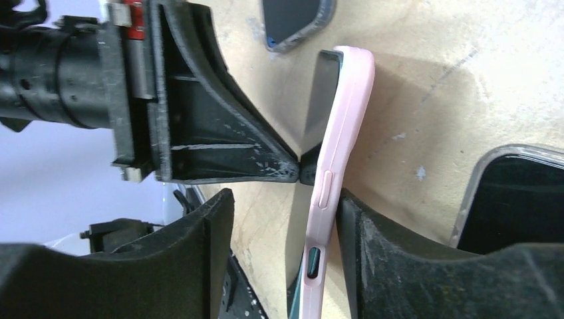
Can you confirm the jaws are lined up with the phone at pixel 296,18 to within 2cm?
Nope
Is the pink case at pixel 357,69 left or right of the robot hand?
The answer is right.
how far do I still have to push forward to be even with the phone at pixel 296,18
Approx. 11.4cm.
